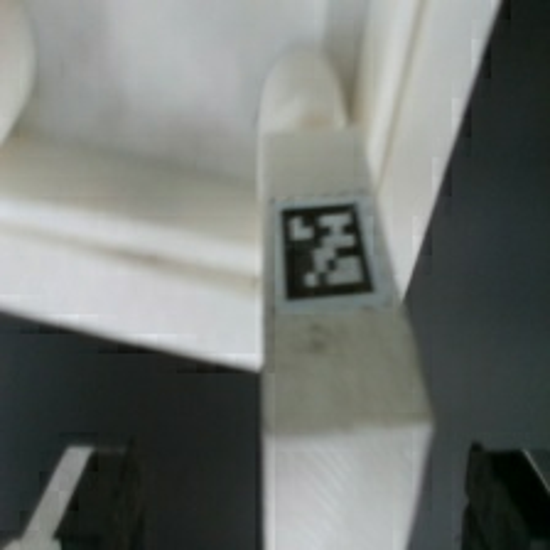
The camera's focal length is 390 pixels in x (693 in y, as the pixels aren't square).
Prompt: Which is the more distant of pixel x=256, y=303 and pixel x=178, y=455?
Response: pixel x=178, y=455

Prompt: Which is the more distant of pixel x=20, y=430 and pixel x=224, y=205?
Response: pixel x=20, y=430

Prompt: What distance is pixel x=507, y=121 from the camera at? (Unit: cm) Leave out the unit.
Response: 16.3

Prompt: Estimate the camera's range to pixel x=128, y=263. (Unit: cm) Leave out the unit.
Response: 14.4

Prompt: How far off is pixel x=50, y=273 from whoever took this picture? (Unit: cm) Leave out the unit.
Response: 14.4

